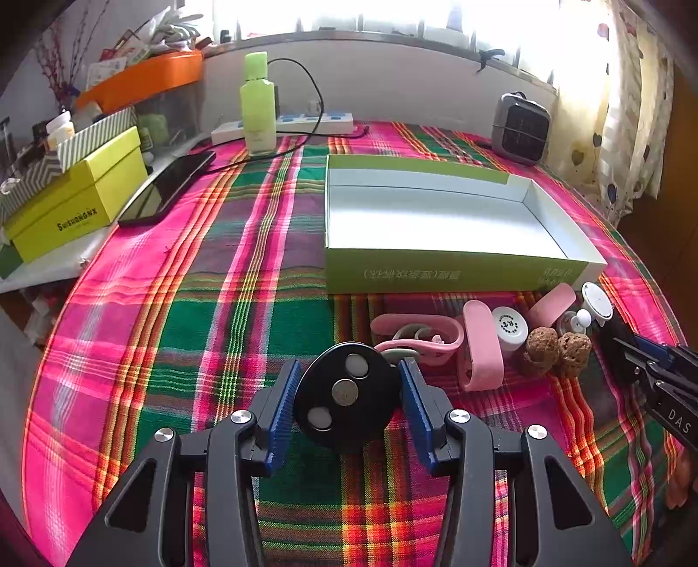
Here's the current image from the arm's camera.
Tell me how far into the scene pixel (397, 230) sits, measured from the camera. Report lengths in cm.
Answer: 20.9
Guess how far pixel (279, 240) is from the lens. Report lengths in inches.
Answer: 7.8
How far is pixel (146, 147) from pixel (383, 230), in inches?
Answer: 20.0
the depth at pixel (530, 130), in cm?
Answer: 33.9
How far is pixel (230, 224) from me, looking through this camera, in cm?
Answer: 21.3
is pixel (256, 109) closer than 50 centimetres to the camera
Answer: Yes
